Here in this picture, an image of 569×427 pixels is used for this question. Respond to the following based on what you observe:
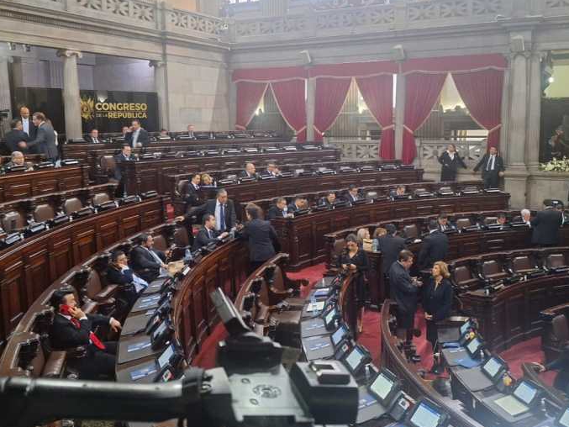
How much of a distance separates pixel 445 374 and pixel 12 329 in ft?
15.7

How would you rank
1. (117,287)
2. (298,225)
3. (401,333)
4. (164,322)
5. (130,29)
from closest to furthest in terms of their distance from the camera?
(164,322) → (117,287) → (401,333) → (298,225) → (130,29)

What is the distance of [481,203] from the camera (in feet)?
42.0

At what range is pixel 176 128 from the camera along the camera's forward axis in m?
17.6

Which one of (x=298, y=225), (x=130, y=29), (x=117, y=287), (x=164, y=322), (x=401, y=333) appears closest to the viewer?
(x=164, y=322)

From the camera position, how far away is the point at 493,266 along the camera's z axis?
8.78 meters

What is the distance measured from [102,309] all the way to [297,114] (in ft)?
44.2

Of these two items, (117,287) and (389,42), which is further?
(389,42)

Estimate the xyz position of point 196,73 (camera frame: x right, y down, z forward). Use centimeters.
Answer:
(-296, -471, 1790)

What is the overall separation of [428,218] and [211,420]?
9.76 meters

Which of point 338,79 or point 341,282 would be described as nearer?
point 341,282

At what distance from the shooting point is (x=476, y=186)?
13365mm

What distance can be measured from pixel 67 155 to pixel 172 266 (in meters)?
6.14

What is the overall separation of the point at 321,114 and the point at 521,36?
6.57 metres

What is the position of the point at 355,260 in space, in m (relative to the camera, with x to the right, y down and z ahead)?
(1.09, 0.71, 8.28)

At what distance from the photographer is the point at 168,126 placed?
17.3 m

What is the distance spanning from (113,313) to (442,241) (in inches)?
208

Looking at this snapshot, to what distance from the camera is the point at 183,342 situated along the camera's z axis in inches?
249

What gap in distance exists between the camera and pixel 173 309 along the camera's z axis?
218 inches

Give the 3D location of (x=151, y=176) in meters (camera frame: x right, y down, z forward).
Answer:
(-2.85, -0.82, 11.65)

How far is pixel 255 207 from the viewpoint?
29.3ft

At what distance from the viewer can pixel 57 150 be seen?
37.1 ft

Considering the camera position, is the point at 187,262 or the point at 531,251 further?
the point at 531,251
